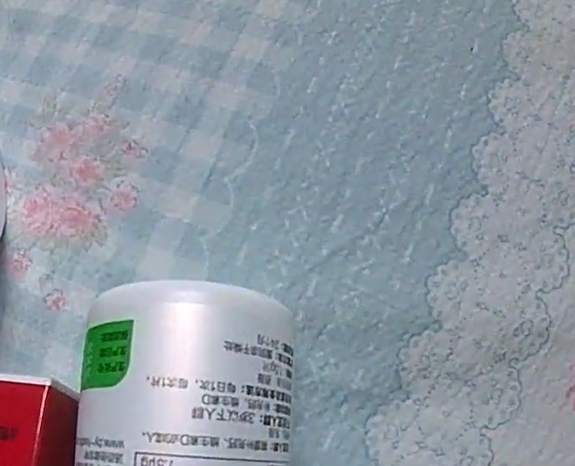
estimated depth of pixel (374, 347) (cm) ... 14
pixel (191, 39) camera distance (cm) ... 16
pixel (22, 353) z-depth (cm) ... 14
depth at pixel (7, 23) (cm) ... 16
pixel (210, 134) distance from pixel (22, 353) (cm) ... 9
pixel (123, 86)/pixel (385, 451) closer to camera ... pixel (385, 451)
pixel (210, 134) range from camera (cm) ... 15
